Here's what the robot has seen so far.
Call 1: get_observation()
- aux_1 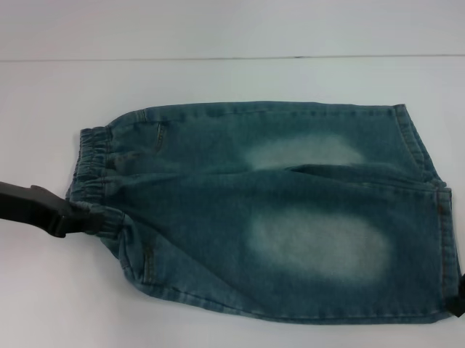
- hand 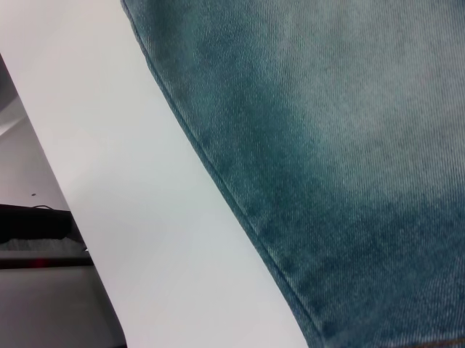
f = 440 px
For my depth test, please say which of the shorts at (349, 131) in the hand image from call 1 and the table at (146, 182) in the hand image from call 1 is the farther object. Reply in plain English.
Out of the shorts at (349, 131) in the hand image from call 1 and the table at (146, 182) in the hand image from call 1, the one further from the camera is the table.
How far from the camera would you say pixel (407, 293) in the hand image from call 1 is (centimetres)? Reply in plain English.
From where the picture was taken, pixel (407, 293) in the hand image from call 1 is about 19.8 cm away.
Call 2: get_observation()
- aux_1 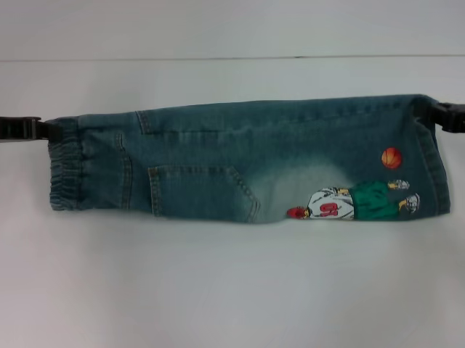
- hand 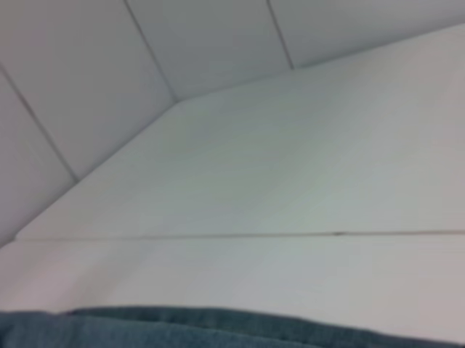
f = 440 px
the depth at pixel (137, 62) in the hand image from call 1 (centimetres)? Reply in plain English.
The camera sees pixel (137, 62) in the hand image from call 1 at a depth of 29.5 cm.
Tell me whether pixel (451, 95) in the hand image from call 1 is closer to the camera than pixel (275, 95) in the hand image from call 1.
Yes
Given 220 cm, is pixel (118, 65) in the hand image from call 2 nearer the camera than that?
Yes
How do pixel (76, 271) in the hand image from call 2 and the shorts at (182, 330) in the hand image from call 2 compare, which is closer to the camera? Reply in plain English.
Of pixel (76, 271) in the hand image from call 2 and the shorts at (182, 330) in the hand image from call 2, the camera is closer to the shorts at (182, 330) in the hand image from call 2.
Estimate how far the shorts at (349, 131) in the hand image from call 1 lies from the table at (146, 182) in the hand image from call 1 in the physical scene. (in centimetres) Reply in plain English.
The actual distance between the table at (146, 182) in the hand image from call 1 and the shorts at (349, 131) in the hand image from call 1 is close to 12.9 cm.
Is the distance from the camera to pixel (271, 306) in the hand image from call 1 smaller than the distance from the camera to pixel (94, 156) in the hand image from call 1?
Yes
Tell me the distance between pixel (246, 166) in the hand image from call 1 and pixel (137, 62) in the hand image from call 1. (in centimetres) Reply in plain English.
distance from pixel (246, 166) in the hand image from call 1 to pixel (137, 62) in the hand image from call 1 is roughly 11.4 cm
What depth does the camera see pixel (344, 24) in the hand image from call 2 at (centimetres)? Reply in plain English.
Pixel (344, 24) in the hand image from call 2 sits 93.1 cm from the camera.
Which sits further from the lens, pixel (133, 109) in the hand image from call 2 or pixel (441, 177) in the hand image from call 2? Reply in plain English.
Comparing pixel (441, 177) in the hand image from call 2 with pixel (133, 109) in the hand image from call 2, the object at greater depth is pixel (133, 109) in the hand image from call 2.
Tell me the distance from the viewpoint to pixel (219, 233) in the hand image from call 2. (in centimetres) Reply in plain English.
The estimated depth of pixel (219, 233) in the hand image from call 2 from the camera is 55.0 cm.
